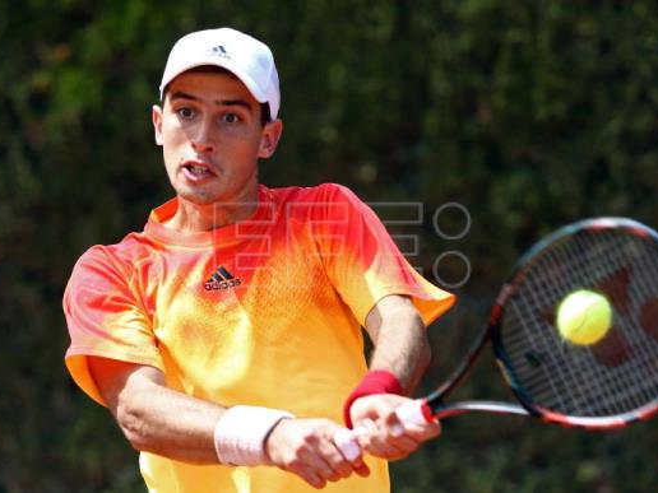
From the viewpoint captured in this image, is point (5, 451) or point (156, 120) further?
point (5, 451)

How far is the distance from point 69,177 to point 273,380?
5282 mm

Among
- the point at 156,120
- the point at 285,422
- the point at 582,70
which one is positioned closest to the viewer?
the point at 285,422

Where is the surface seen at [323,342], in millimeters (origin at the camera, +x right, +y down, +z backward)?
(-11, 188, -6977)

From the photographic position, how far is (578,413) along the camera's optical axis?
22.8 ft

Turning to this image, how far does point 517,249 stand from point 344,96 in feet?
2.51

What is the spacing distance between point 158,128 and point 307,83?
4.23 meters

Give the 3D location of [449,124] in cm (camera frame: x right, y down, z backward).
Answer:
(39, -40, -1159)

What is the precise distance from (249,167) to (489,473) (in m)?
4.69

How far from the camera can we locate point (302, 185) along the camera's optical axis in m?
11.7

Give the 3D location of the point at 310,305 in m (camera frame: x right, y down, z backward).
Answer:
(-0.04, 0.12, -6.99)

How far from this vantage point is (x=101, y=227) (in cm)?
1207

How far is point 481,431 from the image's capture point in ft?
38.8

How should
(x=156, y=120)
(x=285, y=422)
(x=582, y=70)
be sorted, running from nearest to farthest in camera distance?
(x=285, y=422)
(x=156, y=120)
(x=582, y=70)

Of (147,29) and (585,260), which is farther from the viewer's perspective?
(147,29)

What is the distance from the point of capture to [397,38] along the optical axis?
11530mm

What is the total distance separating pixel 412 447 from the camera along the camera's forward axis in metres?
6.39

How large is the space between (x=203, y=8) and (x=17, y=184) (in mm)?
917

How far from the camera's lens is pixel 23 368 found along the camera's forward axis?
12.3 meters

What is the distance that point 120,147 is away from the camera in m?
12.0

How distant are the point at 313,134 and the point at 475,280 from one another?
0.73m

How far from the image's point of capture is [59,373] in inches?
482
